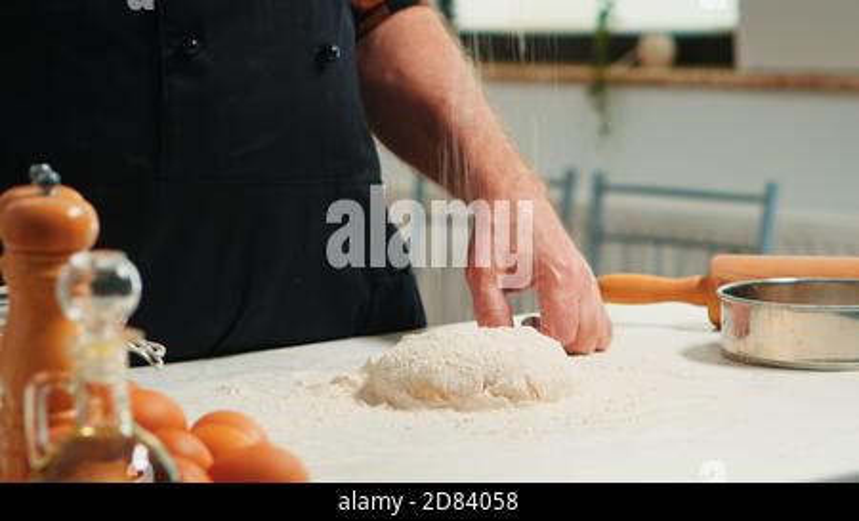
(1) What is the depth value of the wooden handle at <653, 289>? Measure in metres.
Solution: The wooden handle at <653, 289> sits about 2.263 metres away.
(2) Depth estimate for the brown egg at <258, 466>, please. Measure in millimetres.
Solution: Roughly 1536 millimetres from the viewpoint.
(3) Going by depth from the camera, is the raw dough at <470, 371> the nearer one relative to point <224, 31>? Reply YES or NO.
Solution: YES
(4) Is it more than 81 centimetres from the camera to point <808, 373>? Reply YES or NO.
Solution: YES
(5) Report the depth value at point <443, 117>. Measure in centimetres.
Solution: 234.1 centimetres from the camera.
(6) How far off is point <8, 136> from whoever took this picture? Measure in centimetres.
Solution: Its depth is about 209.1 centimetres.
